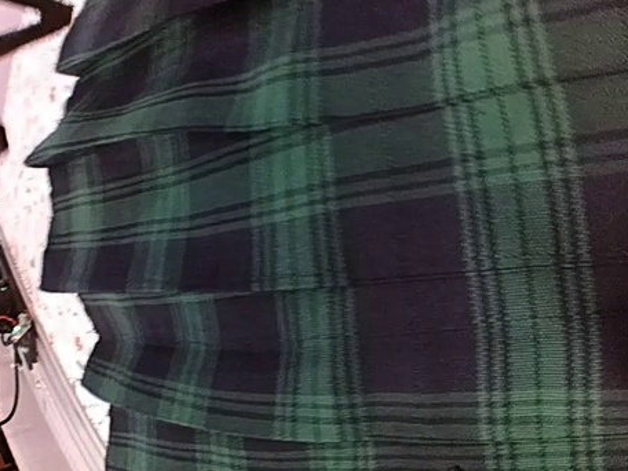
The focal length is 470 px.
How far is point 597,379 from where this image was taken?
0.110 m

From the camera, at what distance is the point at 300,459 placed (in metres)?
0.179

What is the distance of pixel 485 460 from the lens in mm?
130

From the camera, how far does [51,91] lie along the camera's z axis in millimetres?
397

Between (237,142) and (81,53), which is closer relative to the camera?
(237,142)

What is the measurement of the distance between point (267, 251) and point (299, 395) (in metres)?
0.057

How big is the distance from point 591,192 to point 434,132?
51mm

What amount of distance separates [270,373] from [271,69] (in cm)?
12.0

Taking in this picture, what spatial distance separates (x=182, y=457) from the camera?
23.5cm

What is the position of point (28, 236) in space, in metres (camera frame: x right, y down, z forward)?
(-0.327, -0.001, 0.470)

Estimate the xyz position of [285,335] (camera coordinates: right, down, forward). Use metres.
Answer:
(-0.011, 0.039, 0.181)

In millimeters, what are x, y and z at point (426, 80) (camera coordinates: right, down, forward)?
(35, -48, 138)

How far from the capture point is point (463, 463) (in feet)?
0.442

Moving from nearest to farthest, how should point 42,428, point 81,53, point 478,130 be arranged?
point 478,130
point 81,53
point 42,428

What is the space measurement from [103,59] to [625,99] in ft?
0.886

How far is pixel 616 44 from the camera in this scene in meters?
0.099

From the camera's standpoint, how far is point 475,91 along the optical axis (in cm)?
12.8

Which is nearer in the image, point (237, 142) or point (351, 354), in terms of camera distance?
point (351, 354)

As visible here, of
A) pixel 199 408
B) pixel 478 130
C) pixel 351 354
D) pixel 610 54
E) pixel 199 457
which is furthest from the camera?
pixel 199 457

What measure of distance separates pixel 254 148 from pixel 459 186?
8.7cm

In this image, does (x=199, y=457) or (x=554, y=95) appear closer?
(x=554, y=95)

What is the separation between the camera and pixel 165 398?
226 millimetres

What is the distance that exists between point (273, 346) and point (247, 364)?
1.7cm
